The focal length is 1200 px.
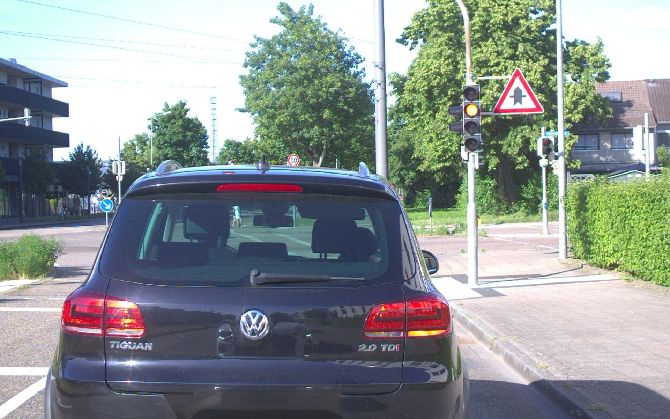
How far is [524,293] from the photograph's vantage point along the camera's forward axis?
1794 cm

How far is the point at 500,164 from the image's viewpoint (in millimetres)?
49543

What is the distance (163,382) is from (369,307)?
85cm

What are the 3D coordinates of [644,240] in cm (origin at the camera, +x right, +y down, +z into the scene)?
(485, 54, 1861)

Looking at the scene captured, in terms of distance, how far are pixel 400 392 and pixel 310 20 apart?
6350cm

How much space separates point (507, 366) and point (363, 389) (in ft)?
22.1

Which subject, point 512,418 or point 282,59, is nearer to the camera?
point 512,418

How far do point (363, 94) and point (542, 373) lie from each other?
56.7m

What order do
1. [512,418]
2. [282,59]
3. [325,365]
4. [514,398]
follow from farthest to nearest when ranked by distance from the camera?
[282,59], [514,398], [512,418], [325,365]

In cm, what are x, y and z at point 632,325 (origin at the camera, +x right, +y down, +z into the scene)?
(324, 129, 1291)

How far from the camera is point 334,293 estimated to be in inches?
187

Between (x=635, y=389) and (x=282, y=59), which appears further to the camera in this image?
(x=282, y=59)

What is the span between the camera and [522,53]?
2042 inches

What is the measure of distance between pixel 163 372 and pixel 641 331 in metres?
8.53

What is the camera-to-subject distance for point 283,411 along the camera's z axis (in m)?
4.66

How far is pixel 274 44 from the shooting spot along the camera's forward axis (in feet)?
224

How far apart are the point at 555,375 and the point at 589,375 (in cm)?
29

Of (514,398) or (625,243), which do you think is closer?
(514,398)

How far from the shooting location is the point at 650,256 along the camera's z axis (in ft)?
60.2

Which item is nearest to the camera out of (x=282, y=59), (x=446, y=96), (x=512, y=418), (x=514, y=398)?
(x=512, y=418)

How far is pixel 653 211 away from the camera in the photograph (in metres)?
18.0

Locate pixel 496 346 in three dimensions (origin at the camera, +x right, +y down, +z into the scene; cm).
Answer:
(168, 144, 1224)

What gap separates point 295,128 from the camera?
68.4 m
